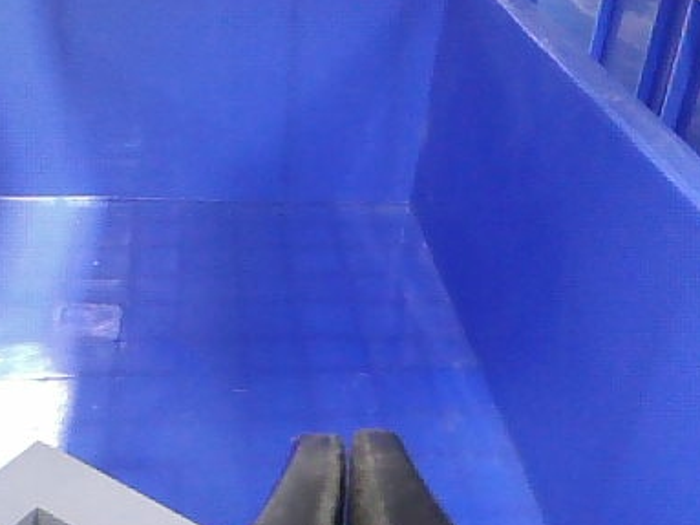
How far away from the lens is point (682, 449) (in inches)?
10.98

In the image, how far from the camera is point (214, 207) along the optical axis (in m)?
0.590

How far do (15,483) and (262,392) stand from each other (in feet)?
0.573

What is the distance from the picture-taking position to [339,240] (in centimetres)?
56.9

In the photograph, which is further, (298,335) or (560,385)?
(298,335)

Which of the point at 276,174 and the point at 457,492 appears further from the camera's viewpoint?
the point at 276,174

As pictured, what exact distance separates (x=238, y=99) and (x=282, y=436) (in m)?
0.241

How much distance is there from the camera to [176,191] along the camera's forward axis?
59.2 centimetres

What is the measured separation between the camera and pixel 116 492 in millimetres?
270

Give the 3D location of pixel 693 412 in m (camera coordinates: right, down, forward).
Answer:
(0.103, 0.045, 0.274)

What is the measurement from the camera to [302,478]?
10.2 centimetres

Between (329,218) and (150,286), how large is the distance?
0.443ft

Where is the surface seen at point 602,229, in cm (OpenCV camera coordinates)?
(9.3, -1.2, 33.8)

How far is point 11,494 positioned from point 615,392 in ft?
0.664

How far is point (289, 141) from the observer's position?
0.584 meters

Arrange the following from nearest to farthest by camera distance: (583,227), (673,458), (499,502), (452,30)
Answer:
(673,458) < (583,227) < (499,502) < (452,30)

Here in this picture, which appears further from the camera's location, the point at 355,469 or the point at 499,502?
the point at 499,502

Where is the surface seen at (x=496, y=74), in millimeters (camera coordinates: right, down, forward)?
(74, -95, 460)

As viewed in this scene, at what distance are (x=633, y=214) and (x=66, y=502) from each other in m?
0.206

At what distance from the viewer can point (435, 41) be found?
0.563 m

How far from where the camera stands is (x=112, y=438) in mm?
401

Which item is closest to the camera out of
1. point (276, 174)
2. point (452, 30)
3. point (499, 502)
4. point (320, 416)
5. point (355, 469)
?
point (355, 469)

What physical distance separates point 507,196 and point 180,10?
229mm
